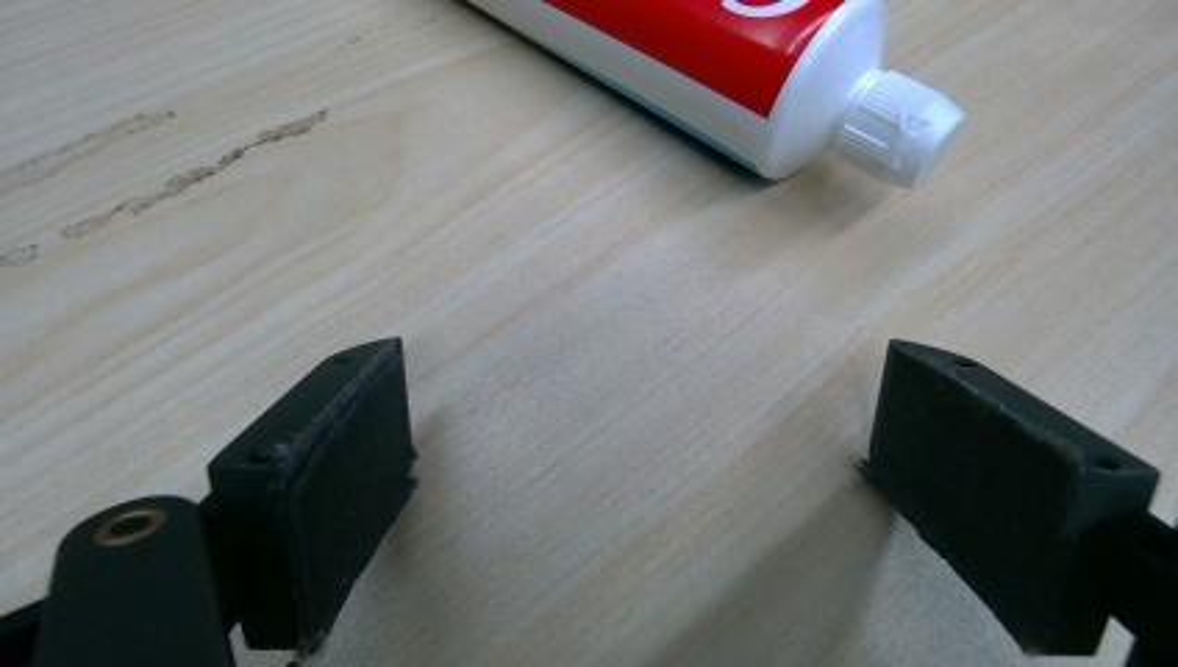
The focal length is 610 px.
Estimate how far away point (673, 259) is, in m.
0.125
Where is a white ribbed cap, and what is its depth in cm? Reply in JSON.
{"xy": [898, 126], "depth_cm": 10.7}
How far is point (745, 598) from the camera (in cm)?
9.5
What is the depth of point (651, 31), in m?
0.118
